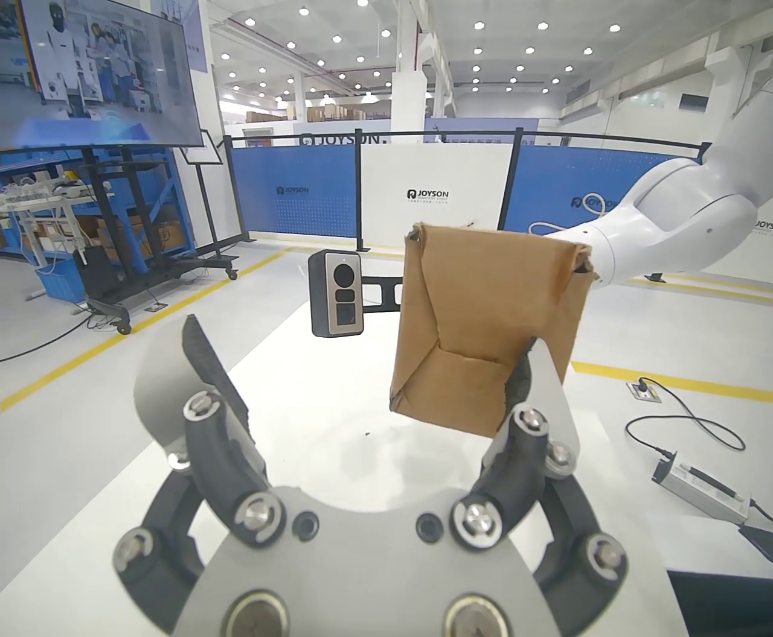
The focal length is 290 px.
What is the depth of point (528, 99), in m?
5.346
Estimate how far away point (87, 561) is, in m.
0.238
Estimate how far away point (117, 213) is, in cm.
203.5
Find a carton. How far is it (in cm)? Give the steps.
Pixel: (489, 326)
Opposite edges: (399, 324), (574, 342)
Span in the image = sqrt((574 - 399)**2 + (342 - 324)**2) = 176 px
Real span ~ 7.3 cm
Depth = focal length * real span / span in the image = 290 * 7.3 / 176 = 12.0 cm
